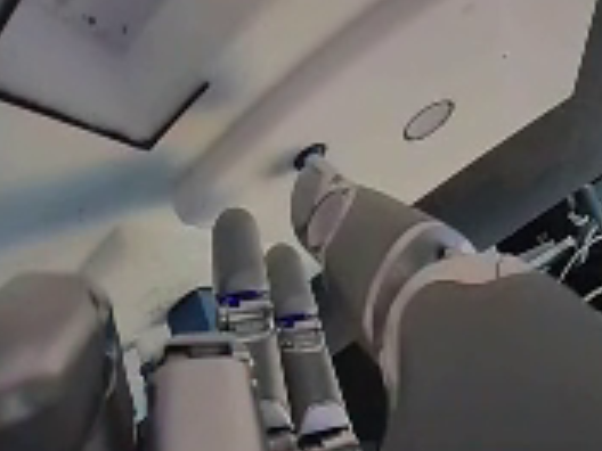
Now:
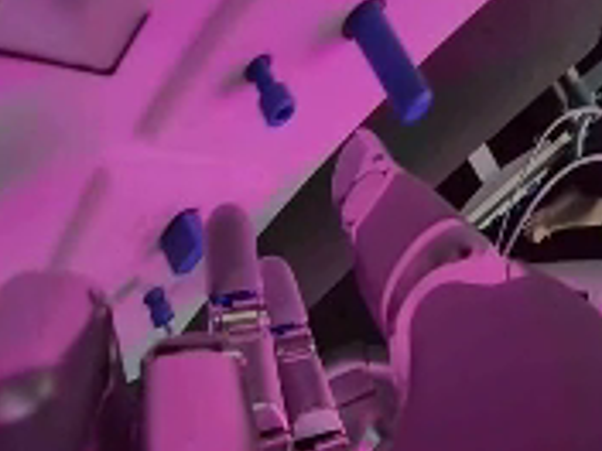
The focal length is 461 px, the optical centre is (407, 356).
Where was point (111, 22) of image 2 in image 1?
[157, 84]
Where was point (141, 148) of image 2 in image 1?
[168, 220]
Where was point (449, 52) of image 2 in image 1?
[491, 161]
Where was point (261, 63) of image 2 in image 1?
[314, 152]
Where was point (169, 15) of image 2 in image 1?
[228, 87]
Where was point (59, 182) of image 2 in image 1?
[66, 243]
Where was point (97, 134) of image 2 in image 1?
[117, 199]
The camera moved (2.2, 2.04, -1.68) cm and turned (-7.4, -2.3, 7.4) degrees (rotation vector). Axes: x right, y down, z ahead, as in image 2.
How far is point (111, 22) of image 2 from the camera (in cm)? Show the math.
Match in image 1: (157, 84)
Lens distortion: too large to triangulate
Depth ≈ 8.2 cm
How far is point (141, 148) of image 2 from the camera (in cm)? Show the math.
Match in image 1: (168, 220)
Lens distortion: too large to triangulate
Depth ≈ 15.2 cm
